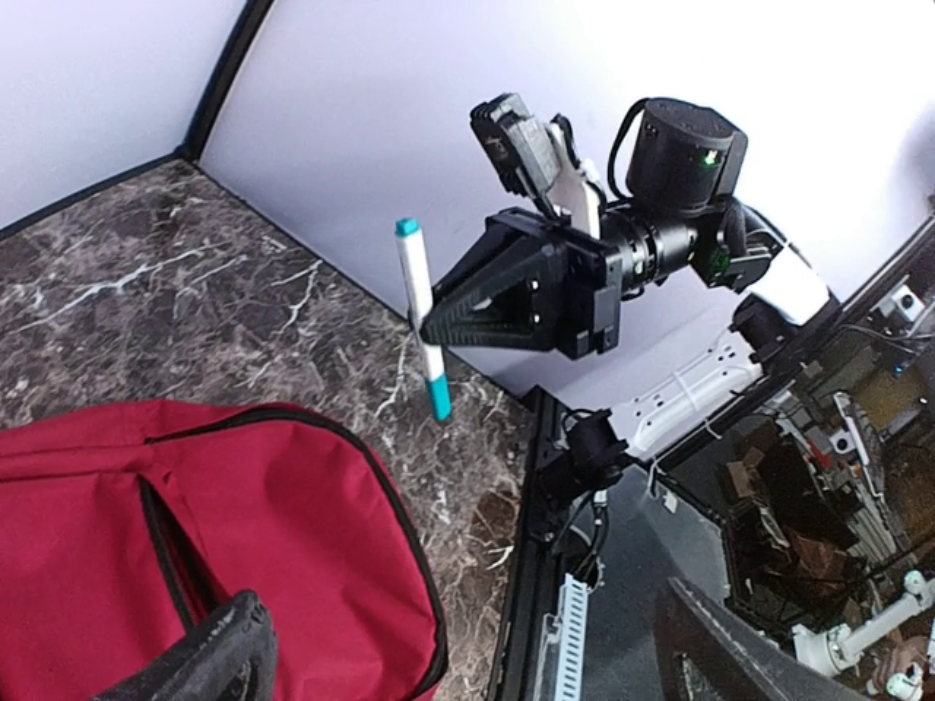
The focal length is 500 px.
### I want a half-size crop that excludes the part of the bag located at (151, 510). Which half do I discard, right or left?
Left.

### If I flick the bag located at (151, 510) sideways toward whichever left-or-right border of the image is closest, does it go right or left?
Left.

